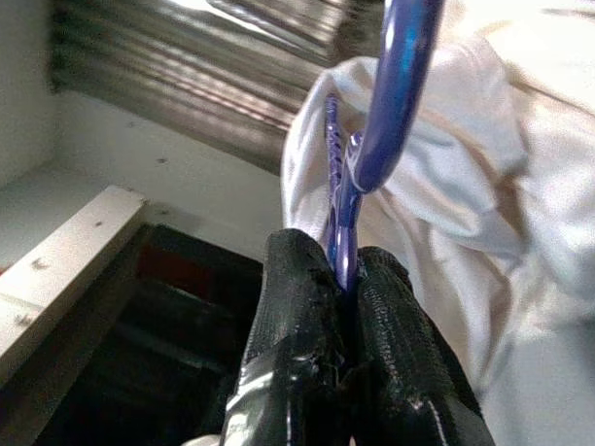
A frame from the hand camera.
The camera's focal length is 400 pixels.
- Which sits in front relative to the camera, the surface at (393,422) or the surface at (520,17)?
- Looks like the surface at (393,422).
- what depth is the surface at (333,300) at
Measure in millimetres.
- The camera is 70 mm from the surface at (333,300).
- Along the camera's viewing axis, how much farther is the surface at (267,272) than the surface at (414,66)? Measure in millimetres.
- Just about 22 mm.
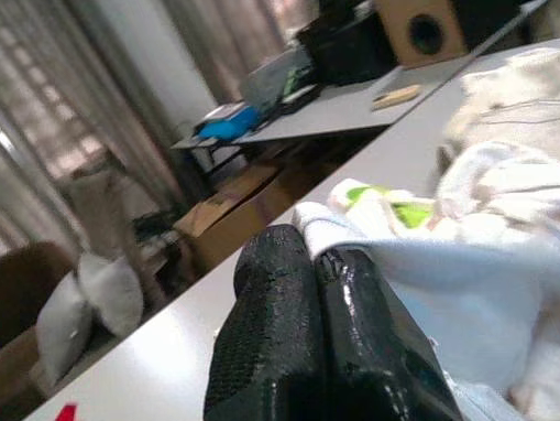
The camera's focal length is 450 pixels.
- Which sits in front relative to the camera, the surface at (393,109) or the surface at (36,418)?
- Looks like the surface at (36,418).
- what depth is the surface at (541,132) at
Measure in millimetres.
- The camera is 498 mm from the surface at (541,132).
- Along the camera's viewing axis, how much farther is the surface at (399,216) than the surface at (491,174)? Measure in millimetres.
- Just about 191 mm.
